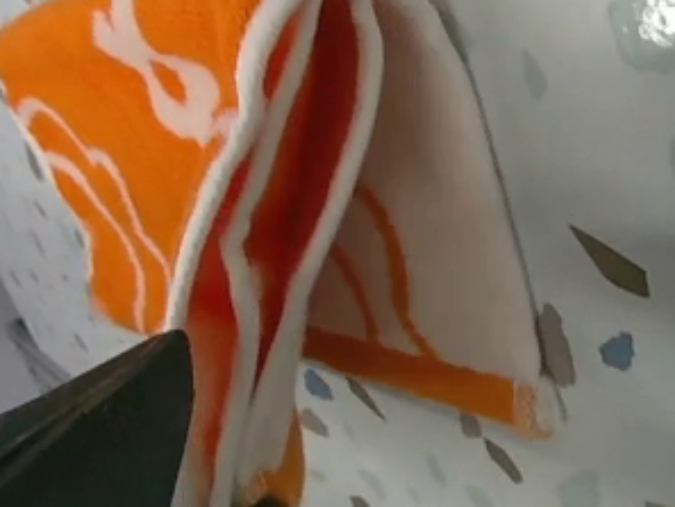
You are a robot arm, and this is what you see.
Ranking the surface at <46, 228> and the surface at <278, 351> by depth, the farther comes out as the surface at <46, 228>.
Ranking the surface at <657, 212> and the surface at <269, 323> by depth, the farther comes out as the surface at <269, 323>.
Ranking the surface at <205, 214> and the surface at <28, 458> by depth, the farther comes out as the surface at <205, 214>.
The surface at <487, 496> sits 24 centimeters from the camera.
The segment joining the surface at <205, 214> and the surface at <657, 212> has a length of 8 centimeters.
